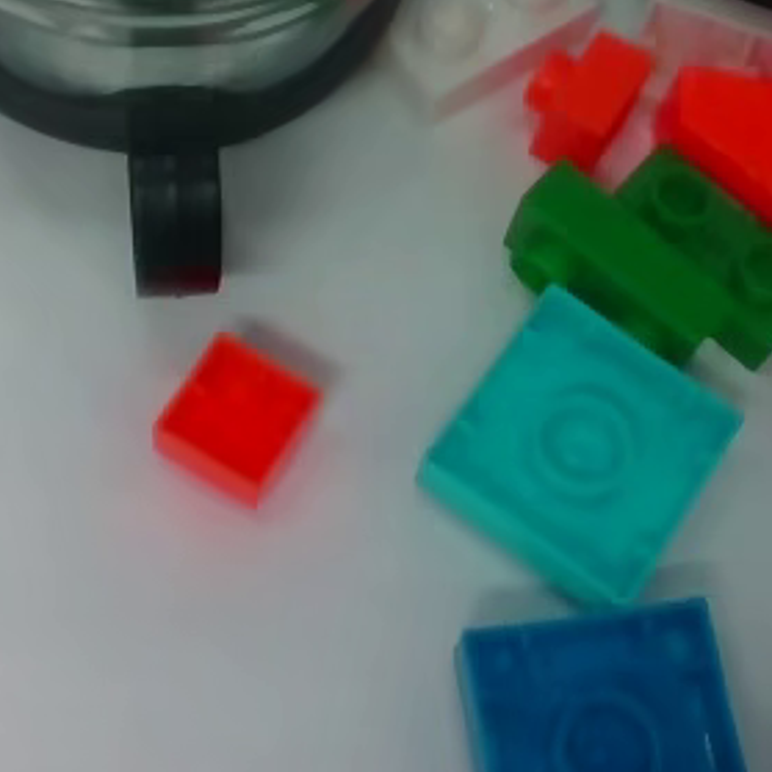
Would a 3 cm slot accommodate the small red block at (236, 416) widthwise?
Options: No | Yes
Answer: Yes
